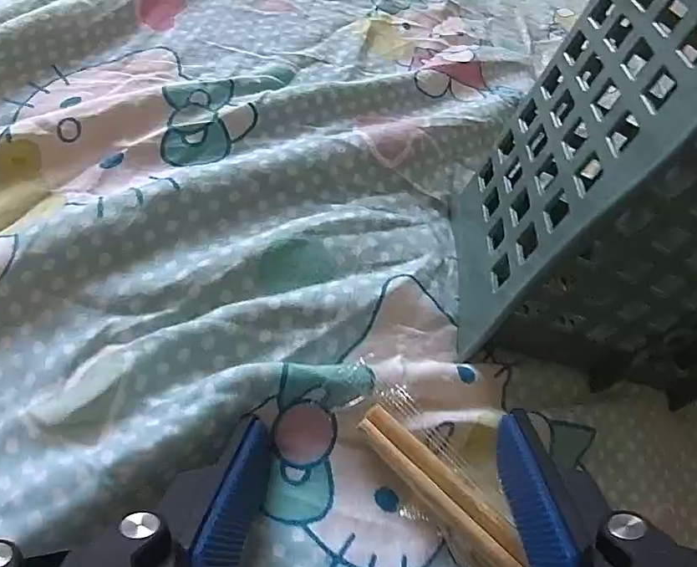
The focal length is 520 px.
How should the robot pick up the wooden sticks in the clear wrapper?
Grip gently across their sides.
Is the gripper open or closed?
Open.
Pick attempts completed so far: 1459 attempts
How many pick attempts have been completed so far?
1459 pick attempts have been completed so far.
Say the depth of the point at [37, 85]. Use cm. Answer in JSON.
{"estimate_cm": 15.0}
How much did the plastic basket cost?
Can't tell from the photo.
